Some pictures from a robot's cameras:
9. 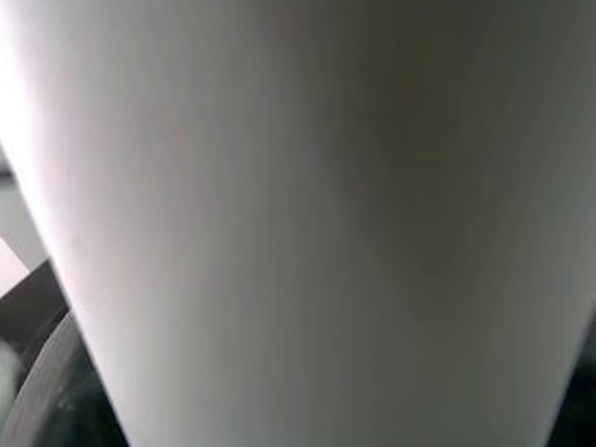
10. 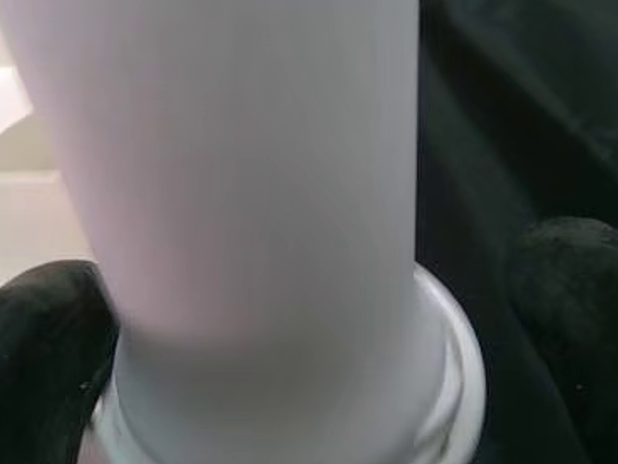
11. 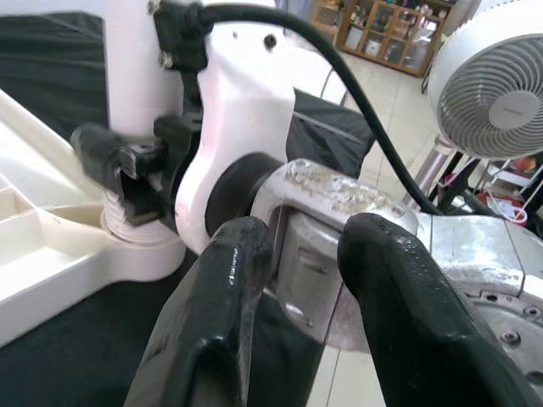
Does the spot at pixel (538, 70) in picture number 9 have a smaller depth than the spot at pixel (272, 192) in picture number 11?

yes

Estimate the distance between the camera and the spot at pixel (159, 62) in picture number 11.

14.9 cm

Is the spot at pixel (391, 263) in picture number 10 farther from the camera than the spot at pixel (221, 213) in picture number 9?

yes

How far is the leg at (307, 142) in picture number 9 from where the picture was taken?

4.2 cm

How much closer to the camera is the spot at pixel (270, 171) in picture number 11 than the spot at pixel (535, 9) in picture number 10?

12.9 cm

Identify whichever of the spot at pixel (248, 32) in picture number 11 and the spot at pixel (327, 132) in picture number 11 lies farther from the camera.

the spot at pixel (327, 132) in picture number 11

